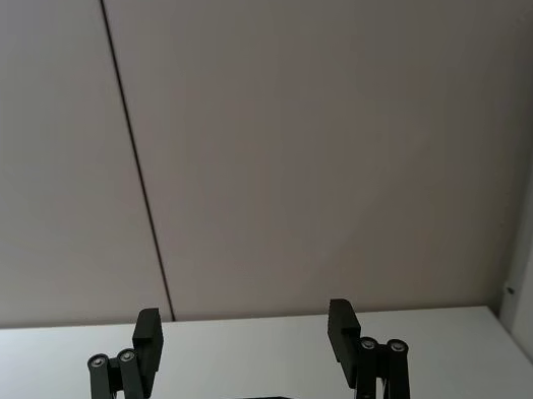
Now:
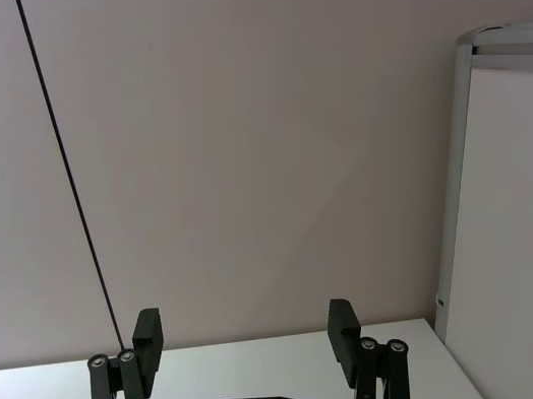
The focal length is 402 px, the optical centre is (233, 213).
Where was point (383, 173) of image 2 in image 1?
[458, 150]
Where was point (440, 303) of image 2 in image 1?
[510, 291]
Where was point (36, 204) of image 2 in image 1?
[94, 168]
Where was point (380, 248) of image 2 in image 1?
[446, 230]
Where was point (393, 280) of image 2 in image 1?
[455, 265]
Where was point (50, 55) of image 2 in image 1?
[117, 13]
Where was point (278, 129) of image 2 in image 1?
[348, 99]
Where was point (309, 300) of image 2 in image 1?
[364, 280]
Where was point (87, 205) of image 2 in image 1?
[145, 171]
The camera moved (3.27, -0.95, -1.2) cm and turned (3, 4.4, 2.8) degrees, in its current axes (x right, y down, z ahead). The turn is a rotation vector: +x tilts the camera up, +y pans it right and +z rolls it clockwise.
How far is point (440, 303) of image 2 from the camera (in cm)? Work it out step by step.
Same point in image 1: (510, 291)
Lens distortion: small
Without the rotation = (510, 291) rotated by (-3, -4.4, -2.8) degrees = (473, 296)
Shift in x = 473 - 440 = 33 px
Pixels from centre = 473 - 233 = 240 px
Depth = (focal length * move right - pixels from centre * move ahead) / shift = (402 * 3.27 - 240 * (-1.2)) / 33 = (1314.54 - (-288)) / 33 = 1602.54 / 33 = 48.6 cm
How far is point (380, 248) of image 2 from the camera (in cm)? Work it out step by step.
Same point in image 1: (446, 230)
Lens distortion: small
Without the rotation = (446, 230) rotated by (-3, -4.4, -2.8) degrees = (410, 241)
Shift in x = 410 - 380 = 30 px
Pixels from centre = 410 - 233 = 177 px
Depth = (focal length * move right - pixels from centre * move ahead) / shift = (402 * 3.27 - 177 * (-1.2)) / 30 = (1314.54 - (-212.4)) / 30 = 1526.94 / 30 = 50.9 cm
